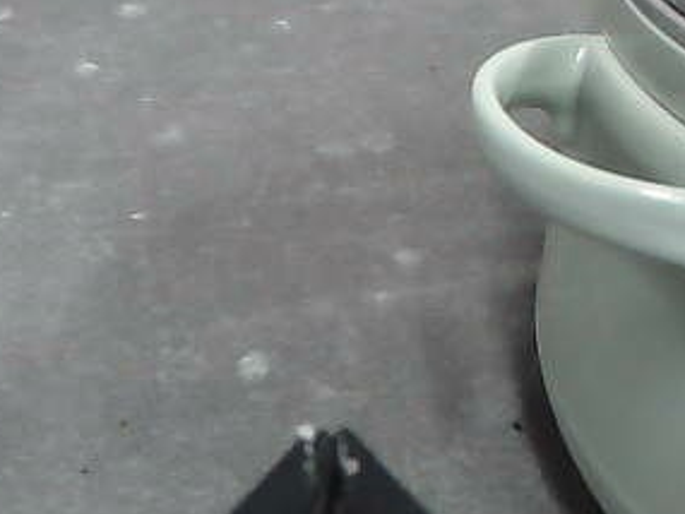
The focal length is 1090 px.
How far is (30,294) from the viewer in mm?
357

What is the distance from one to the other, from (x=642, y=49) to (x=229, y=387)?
16.2cm

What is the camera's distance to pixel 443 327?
343mm

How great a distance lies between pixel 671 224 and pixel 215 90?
13.20 inches

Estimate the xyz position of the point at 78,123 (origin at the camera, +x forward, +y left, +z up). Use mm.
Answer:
(456, 111, 56)

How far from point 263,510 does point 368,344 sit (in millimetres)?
229

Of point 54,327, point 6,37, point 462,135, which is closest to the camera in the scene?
point 54,327

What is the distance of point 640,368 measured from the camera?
22.3 centimetres

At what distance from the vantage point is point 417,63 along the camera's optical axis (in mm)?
506

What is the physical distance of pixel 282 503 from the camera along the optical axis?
109mm

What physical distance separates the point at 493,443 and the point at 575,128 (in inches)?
4.14

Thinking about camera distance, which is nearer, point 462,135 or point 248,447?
point 248,447

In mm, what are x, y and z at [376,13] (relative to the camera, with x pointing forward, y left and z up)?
(556, -17, 125)

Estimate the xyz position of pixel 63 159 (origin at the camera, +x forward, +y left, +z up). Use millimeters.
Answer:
(432, 111, 39)

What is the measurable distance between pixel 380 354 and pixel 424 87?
0.608 ft

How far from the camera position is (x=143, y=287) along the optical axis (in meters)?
0.361

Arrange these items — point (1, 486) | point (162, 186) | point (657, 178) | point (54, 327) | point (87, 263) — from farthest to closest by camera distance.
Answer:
point (162, 186)
point (87, 263)
point (54, 327)
point (1, 486)
point (657, 178)

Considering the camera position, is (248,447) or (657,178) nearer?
(657,178)

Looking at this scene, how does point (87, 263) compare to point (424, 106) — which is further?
point (424, 106)

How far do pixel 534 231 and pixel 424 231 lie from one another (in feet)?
0.128

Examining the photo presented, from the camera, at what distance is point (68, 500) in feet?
0.932

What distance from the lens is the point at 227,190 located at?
411mm

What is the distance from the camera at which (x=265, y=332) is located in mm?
342
